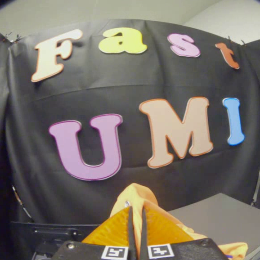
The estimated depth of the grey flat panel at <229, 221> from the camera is 24.3 centimetres.
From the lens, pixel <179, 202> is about 60.8 centimetres away.
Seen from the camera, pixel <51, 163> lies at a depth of 58.4 centimetres.
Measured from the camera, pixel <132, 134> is 58.2 centimetres away.
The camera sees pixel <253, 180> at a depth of 70.5 centimetres.
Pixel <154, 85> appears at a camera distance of 60.0 centimetres.
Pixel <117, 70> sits 58.9 centimetres from the camera.
